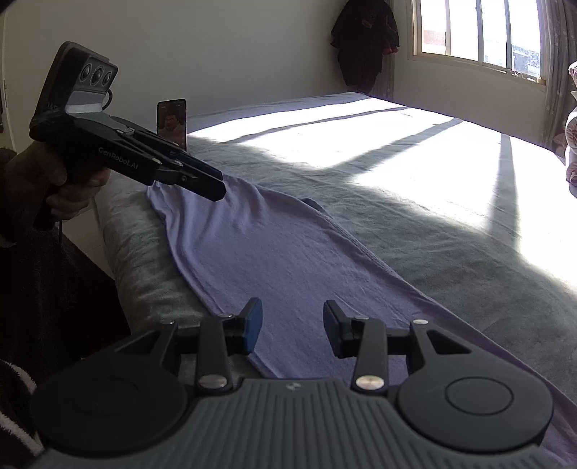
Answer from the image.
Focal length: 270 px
How long would a straight line from the surface at (x=214, y=455) to the surface at (x=450, y=176) be (centimetres)? Spell it out. Fifty-seven centimetres.
How far from the camera would you say the surface at (x=214, y=455) is (centimetres)? Spell it out. Four centimetres.
From where this photo was taken, how far away is the surface at (x=284, y=36) (centimetres)? Spell it out. One hundred seventy-nine centimetres.
What's the distance from my viewpoint to the surface at (x=228, y=22) (centimetres)? Spell it out. One hundred forty-five centimetres.
Which one is closer to the lens, the surface at (x=357, y=112) or the surface at (x=450, y=176), in this image? The surface at (x=450, y=176).
Depth reading at the surface at (x=478, y=68) (centimetres)? Spell it out. One hundred sixty-one centimetres.
